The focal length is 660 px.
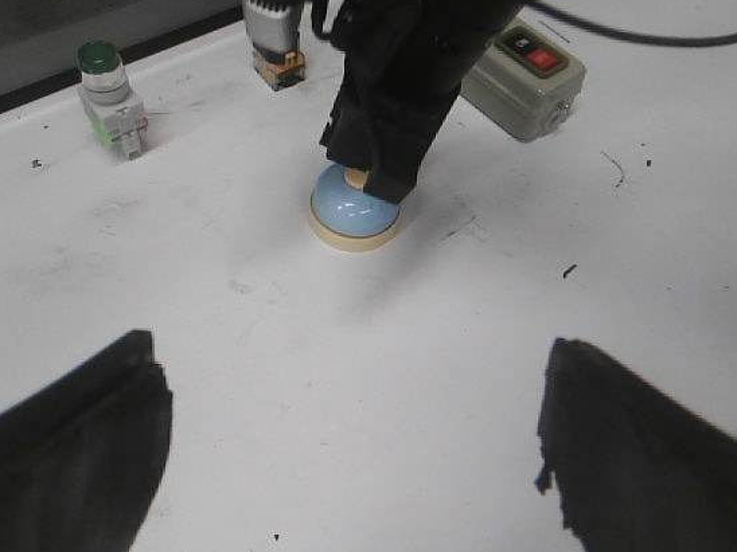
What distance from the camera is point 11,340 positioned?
0.381 meters

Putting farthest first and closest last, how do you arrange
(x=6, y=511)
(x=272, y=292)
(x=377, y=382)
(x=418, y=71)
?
1. (x=272, y=292)
2. (x=377, y=382)
3. (x=418, y=71)
4. (x=6, y=511)

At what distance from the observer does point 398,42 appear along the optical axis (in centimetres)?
29.6

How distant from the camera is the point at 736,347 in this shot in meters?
0.421

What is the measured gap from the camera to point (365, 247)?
1.423ft

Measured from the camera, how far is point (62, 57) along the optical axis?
0.479 metres

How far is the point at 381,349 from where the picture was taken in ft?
1.305

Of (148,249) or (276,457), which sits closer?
(276,457)

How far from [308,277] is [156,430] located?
31.6cm

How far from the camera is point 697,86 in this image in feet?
1.832

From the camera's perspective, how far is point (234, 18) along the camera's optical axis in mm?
554

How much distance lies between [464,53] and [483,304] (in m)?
0.175

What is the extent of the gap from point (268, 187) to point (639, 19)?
15.63 inches

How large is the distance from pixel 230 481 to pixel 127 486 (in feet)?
0.874

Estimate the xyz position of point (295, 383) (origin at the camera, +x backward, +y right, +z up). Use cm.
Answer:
(-38.2, -4.2, -6.1)

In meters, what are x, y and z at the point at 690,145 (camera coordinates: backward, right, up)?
(-0.518, 0.253, 0.103)

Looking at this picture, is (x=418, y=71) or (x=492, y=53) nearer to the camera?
(x=418, y=71)

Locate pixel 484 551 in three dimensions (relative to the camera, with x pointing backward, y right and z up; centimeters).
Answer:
(-34.3, 5.8, -13.7)

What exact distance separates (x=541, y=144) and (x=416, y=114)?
218 millimetres

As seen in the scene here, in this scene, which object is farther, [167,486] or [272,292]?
[272,292]

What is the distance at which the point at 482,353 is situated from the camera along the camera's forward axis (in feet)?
1.321

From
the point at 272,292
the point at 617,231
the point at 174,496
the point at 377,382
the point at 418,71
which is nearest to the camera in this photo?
the point at 418,71

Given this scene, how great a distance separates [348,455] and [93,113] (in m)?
0.271
